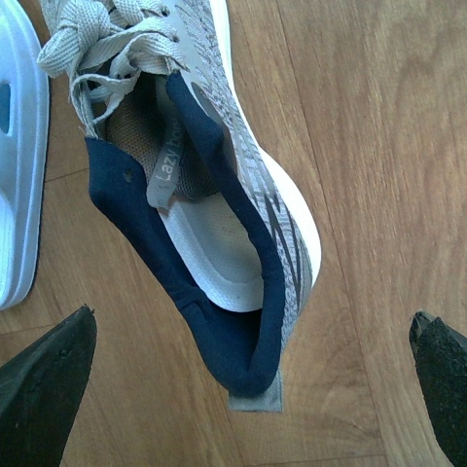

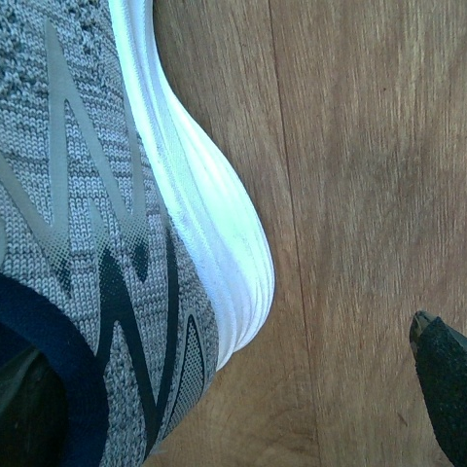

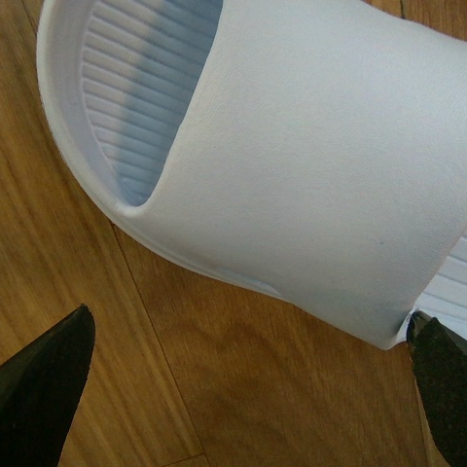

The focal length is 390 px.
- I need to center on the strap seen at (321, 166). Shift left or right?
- Right.
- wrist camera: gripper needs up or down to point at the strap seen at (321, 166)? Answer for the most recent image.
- Up.
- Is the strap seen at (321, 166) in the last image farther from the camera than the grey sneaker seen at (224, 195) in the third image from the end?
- No.
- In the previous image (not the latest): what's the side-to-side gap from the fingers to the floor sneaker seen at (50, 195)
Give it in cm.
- 4.3 centimetres left.
